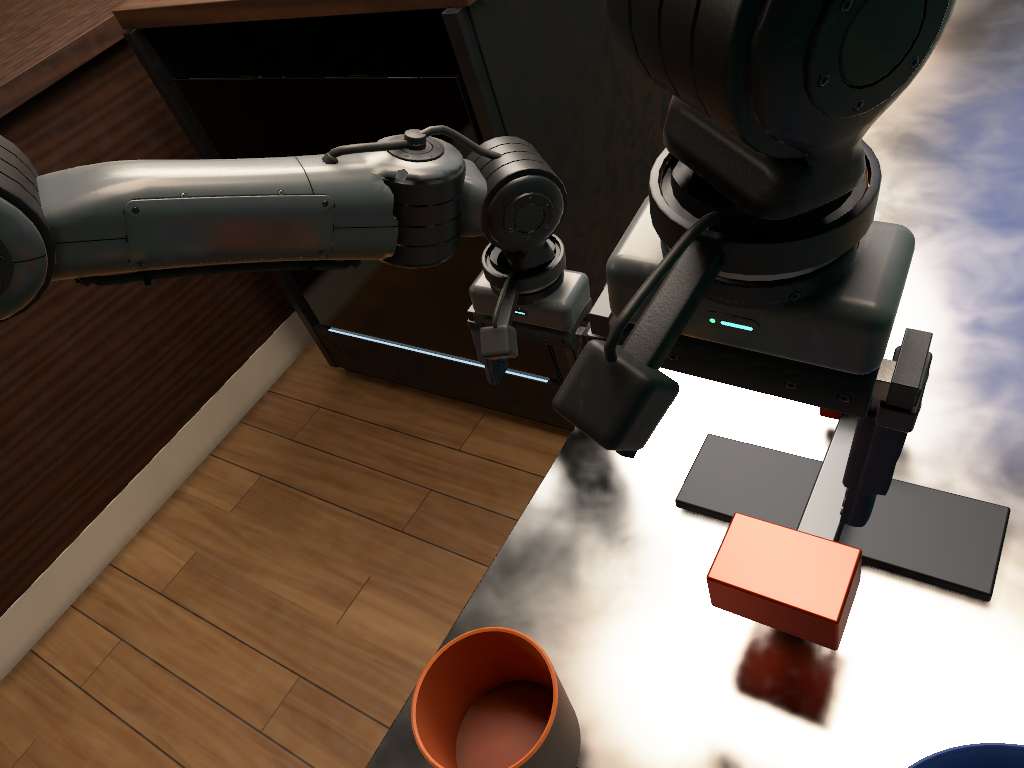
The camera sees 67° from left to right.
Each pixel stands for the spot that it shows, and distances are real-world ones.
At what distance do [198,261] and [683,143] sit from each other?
362 mm

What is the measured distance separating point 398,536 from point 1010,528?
1510mm

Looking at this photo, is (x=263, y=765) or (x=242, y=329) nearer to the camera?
(x=263, y=765)

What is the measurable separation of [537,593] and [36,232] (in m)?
0.40

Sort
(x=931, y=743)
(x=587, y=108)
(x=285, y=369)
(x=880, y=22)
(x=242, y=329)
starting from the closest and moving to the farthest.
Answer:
1. (x=880, y=22)
2. (x=931, y=743)
3. (x=587, y=108)
4. (x=242, y=329)
5. (x=285, y=369)

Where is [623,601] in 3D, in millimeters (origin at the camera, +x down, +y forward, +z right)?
(155, 555, 80)

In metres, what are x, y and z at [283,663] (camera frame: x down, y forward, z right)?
(0.618, 1.716, -0.505)

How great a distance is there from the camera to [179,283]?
81.93 inches

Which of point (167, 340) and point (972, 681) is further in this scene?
point (167, 340)

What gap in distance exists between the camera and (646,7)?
0.645 feet

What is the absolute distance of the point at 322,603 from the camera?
1.80 m

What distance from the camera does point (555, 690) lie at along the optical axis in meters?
0.45

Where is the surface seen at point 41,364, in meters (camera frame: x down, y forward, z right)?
(-0.046, 1.828, -1.108)

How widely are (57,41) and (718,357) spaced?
1.97m

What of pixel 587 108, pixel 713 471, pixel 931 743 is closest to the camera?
pixel 931 743

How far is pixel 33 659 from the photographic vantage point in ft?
6.31

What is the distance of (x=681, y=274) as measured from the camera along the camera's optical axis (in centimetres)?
22.9

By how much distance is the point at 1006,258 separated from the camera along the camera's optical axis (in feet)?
2.22

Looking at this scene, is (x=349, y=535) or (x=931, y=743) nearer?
(x=931, y=743)

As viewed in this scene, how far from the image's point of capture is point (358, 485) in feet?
6.64

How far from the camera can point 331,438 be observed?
217.5 cm

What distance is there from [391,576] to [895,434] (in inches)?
64.13

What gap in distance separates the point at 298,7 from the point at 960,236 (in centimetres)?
112.3
